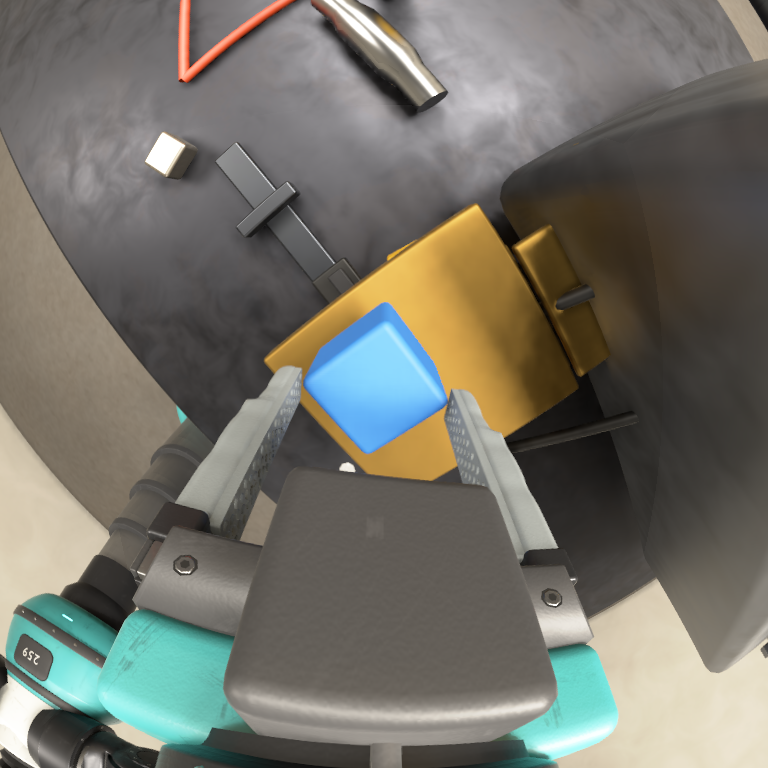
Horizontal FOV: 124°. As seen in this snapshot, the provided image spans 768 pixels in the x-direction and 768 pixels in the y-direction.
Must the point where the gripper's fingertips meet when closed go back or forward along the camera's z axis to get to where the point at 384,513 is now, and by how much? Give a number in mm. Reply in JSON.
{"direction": "back", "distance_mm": 126}

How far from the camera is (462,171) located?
33.0 centimetres

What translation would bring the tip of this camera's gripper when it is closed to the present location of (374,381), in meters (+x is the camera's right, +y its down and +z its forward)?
(0.000, -0.006, -0.013)

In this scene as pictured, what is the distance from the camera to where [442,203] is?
0.346m

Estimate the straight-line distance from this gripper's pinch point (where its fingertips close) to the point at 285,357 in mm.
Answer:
97

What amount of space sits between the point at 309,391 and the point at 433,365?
0.069 m

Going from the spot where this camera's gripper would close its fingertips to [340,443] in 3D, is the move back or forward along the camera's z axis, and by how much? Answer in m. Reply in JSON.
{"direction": "forward", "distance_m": 0.098}

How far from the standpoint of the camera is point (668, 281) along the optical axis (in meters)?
0.122

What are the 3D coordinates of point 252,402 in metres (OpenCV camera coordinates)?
(-0.049, 0.007, 0.125)

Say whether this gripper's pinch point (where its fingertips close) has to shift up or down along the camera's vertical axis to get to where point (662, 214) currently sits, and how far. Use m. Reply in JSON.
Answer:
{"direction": "up", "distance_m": 0.072}

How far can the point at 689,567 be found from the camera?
0.830 ft

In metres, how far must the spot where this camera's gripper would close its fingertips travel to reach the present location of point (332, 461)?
0.334

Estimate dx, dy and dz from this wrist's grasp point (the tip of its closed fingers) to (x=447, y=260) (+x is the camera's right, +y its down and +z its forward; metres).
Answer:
(0.044, -0.082, 0.043)

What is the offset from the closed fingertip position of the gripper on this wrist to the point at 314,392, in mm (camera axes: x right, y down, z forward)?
(-27, -1, -11)

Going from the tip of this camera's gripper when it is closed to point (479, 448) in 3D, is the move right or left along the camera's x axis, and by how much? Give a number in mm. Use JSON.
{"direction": "right", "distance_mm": 38}

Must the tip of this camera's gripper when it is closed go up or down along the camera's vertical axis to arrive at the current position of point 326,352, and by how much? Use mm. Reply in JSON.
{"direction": "up", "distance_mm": 20}

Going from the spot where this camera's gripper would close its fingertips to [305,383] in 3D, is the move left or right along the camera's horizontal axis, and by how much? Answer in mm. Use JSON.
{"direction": "left", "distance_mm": 31}

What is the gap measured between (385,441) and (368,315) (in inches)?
2.54

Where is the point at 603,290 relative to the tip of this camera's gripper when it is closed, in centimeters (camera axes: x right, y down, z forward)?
(14.8, -6.6, 2.8)

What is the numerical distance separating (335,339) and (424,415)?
0.064 m
